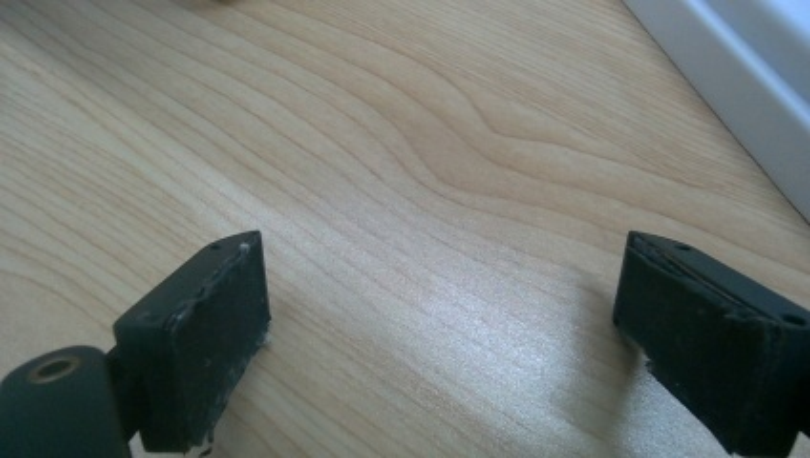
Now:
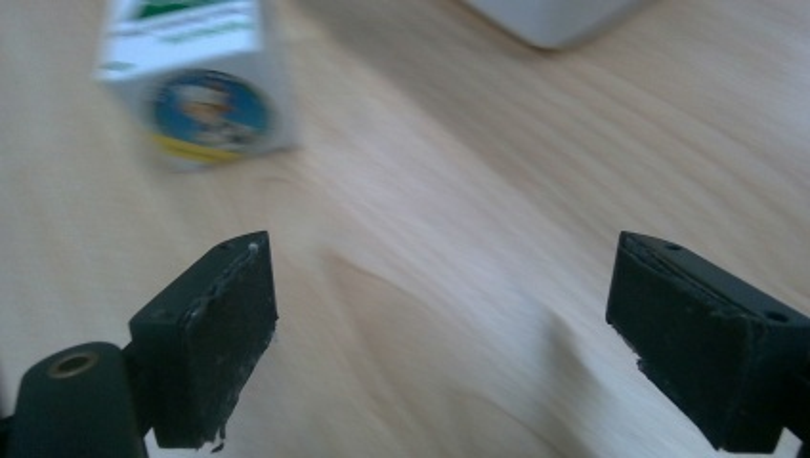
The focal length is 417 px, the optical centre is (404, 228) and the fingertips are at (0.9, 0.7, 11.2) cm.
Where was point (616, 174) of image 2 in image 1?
[283, 107]
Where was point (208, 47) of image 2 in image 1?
out of view
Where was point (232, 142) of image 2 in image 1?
out of view
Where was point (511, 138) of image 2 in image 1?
[173, 88]
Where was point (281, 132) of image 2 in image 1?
out of view
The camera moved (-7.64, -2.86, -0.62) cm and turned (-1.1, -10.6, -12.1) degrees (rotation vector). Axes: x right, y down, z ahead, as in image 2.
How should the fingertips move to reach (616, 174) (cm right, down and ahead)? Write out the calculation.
Match in image 1: (283, 107)
Lens distortion: small
Without the rotation = (283, 107) rotated by (1.1, 10.6, 12.1) degrees = (390, 88)
Parallax in x = 390 - 616 = -226 px
Pixels from centre = 390 - 404 = -14 px
Depth = (focal length * move right - pixels from centre * move ahead) / parallax = (417 * (-7.64) - (-14) * (-0.62)) / (-226) = (-3185.88 - 8.68) / (-226) = -3194.56 / (-226) = 14.1 cm
Right of the camera = (x - centre x) * depth / focal length = (616 - 404) * 14.1 / 417 = 7.2 cm
Down from the camera = (y - centre y) * depth / focal length = (174 - 228) * 14.1 / 417 = -1.8 cm
Offset = (right, down, depth) - fingertips = (7.2, -1.8, 14.1) - (0.9, 0.7, 11.2) = (6.3, -2.5, 2.9) cm
Between the fingers? no
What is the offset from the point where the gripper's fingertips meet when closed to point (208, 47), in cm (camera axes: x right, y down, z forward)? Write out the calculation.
Match in image 1: out of view, so can't triangulate
Estimated depth ~ 12.8 cm
Right of the camera = (x - centre x) * depth / focal length = (208 - 404) * 12.8 / 417 = -6.0 cm
Down from the camera = (y - centre y) * depth / focal length = (47 - 228) * 12.8 / 417 = -5.6 cm
Offset = (right, down, depth) - fingertips = (-6.0, -5.6, 12.8) - (0.9, 0.7, 11.2) = (-6.9, -6.3, 1.6) cm
Between the fingers? no
